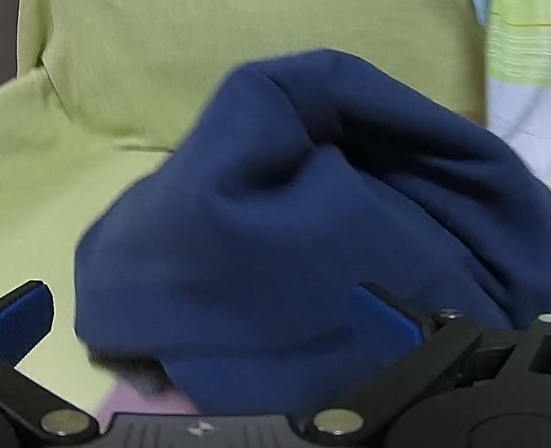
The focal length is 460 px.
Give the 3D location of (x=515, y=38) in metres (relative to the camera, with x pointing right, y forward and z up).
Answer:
(0.296, 0.471, 0.209)

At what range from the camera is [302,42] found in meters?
0.624

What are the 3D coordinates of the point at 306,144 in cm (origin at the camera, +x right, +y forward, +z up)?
(1.8, 26.4, 4.5)

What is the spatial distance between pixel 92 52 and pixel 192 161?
62.6cm

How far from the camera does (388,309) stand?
12.0cm

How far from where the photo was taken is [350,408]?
0.068 meters

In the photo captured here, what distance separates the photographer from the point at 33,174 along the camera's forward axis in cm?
75.1

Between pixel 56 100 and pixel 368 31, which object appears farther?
pixel 56 100

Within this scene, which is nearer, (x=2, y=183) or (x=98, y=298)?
(x=98, y=298)

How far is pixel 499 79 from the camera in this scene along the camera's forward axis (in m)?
0.480

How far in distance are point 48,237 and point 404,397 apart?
0.601 metres

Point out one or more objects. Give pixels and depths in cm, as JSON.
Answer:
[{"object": "navy garment", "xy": [328, 208], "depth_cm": 23.2}]

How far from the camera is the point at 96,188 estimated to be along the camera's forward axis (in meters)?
0.691

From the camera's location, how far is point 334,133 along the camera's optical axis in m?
0.280

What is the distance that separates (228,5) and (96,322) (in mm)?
501

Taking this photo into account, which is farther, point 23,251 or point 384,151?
point 23,251

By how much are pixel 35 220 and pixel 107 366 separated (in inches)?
13.30

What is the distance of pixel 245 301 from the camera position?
0.737 feet
